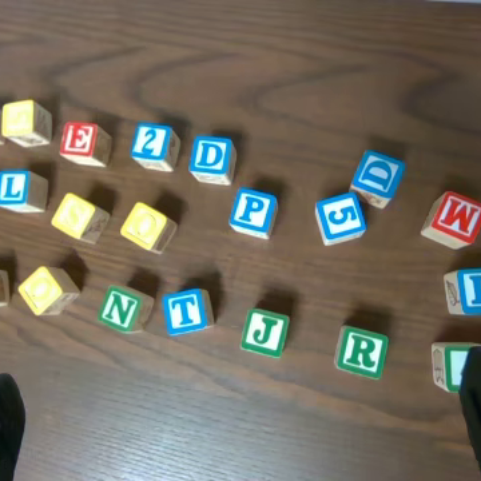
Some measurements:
2 centimetres wide hole, the green-faced block near (265, 329) pass or not
(yes/no) -> No.
Estimate the distance from the camera to the green-faced block near (265, 329). Use cm. -> 31.3
Jaw opening for the yellow-lettered cube near (148, 227) in cm? -> 3.8
